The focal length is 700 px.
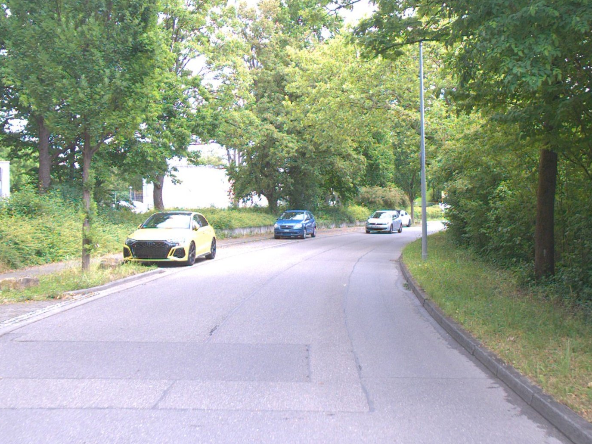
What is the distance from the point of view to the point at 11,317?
9.89 m

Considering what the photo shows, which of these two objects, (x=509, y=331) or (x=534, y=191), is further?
(x=534, y=191)

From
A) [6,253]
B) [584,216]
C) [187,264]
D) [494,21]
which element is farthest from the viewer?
[187,264]

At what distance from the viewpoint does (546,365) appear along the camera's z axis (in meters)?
6.33

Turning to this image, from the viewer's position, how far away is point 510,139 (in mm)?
13396

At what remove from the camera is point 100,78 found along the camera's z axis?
13850 millimetres

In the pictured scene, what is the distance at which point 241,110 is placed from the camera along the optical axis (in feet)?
139

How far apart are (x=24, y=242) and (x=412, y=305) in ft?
36.9

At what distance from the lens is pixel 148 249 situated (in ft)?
59.5

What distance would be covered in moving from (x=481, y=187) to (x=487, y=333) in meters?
12.2

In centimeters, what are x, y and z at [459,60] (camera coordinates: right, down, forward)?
(213, -201, 902)

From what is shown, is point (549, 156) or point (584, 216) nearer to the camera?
point (584, 216)

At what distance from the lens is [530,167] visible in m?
13.5

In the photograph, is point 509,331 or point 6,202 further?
point 6,202

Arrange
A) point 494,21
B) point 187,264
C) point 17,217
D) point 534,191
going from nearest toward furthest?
point 494,21 < point 534,191 < point 187,264 < point 17,217

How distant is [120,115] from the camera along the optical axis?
571 inches

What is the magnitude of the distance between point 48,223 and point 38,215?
436mm

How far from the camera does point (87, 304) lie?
11268 mm

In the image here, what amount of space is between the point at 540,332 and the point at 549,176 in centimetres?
594

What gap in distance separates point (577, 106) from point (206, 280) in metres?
8.33

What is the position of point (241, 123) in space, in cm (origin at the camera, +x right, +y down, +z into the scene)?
(-265, -457, 3377)

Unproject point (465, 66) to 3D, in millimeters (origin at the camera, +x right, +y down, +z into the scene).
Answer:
(2098, -1831, 8557)

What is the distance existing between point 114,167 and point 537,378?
26.7 metres
